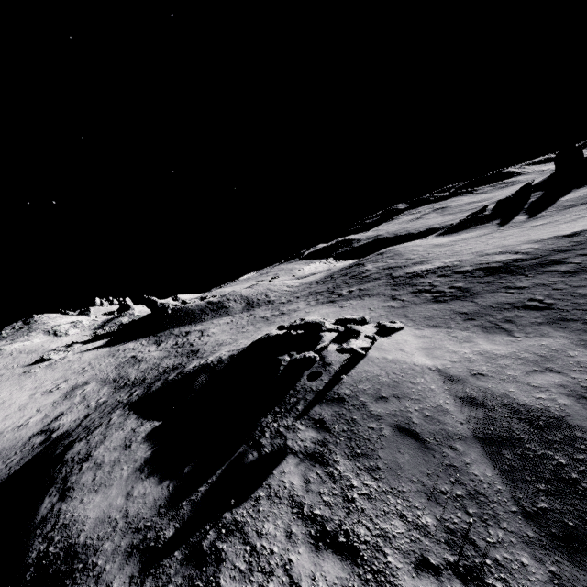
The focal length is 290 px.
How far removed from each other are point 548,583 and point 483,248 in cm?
2137

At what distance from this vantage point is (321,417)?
886cm

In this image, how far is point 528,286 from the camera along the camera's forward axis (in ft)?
41.6

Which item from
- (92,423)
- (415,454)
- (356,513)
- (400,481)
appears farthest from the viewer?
(92,423)

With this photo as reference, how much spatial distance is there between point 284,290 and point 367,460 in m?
34.5

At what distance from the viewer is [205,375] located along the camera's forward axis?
14164 mm

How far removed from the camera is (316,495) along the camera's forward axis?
652 centimetres

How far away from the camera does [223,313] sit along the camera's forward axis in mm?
37594

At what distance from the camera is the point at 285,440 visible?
828cm

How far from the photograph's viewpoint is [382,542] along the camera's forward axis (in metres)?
5.42

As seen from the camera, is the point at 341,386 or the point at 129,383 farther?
the point at 129,383

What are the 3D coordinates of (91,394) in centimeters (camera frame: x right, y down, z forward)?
(-1509, 756, 2191)

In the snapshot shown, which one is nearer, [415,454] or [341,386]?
[415,454]

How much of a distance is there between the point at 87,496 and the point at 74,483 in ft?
4.54

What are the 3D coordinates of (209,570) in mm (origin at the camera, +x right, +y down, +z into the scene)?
(-1550, 5108, 5422)

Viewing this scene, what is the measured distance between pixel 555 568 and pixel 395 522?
94.4 inches

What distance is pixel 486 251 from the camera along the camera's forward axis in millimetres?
20281

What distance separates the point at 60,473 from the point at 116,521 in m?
5.20

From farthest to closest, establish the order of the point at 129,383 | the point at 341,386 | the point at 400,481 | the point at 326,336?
1. the point at 129,383
2. the point at 326,336
3. the point at 341,386
4. the point at 400,481

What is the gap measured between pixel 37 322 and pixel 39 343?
11083mm

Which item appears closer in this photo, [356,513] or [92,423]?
[356,513]

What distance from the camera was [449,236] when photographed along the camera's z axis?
35688mm

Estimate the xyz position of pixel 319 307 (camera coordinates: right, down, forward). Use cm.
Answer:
(197, 107, 2211)
